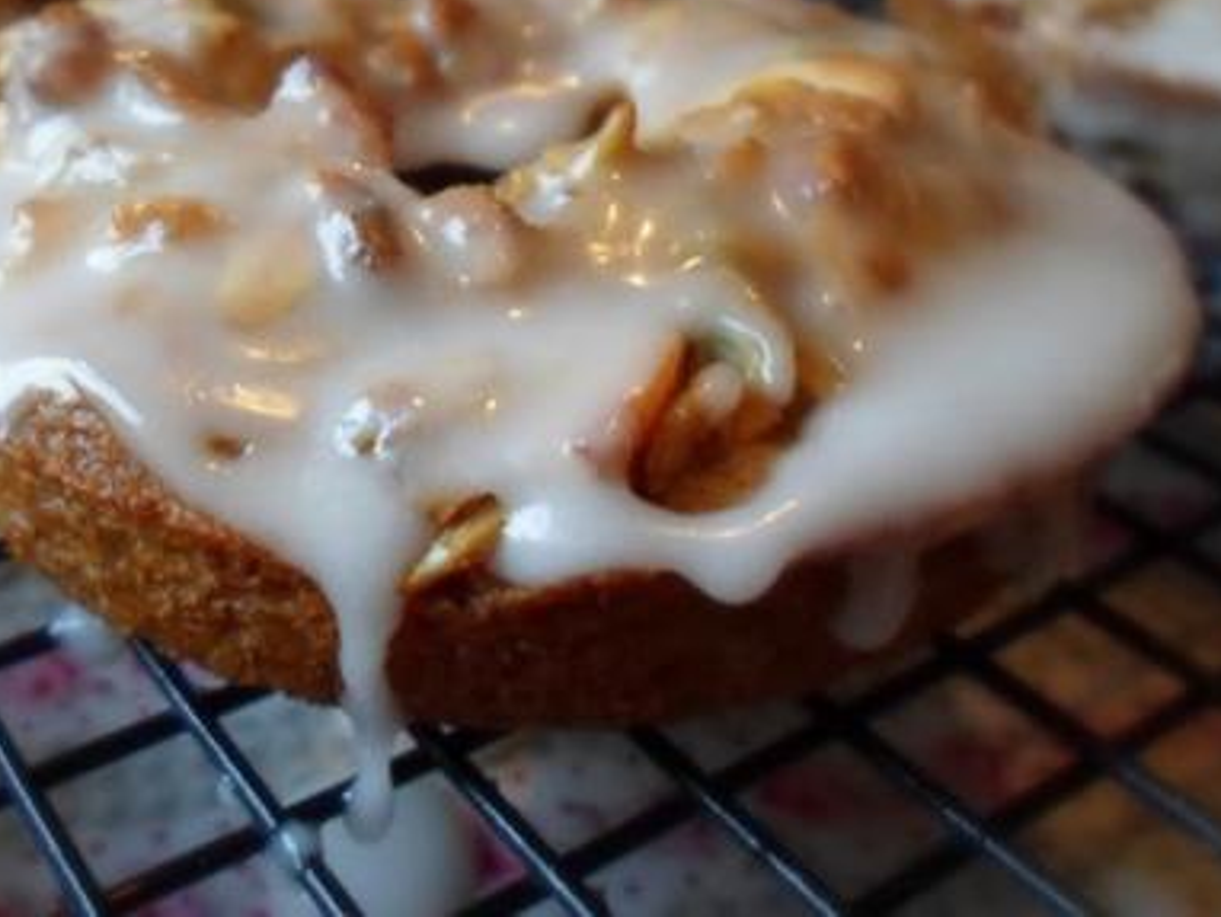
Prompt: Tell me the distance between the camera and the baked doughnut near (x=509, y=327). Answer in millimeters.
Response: Roughly 182 millimetres.

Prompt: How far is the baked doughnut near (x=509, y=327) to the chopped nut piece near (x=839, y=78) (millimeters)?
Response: Roughly 38 millimetres.

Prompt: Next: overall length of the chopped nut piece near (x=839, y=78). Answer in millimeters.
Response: Roughly 10 millimetres.

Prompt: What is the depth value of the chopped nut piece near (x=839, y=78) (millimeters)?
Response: Roughly 208 millimetres.

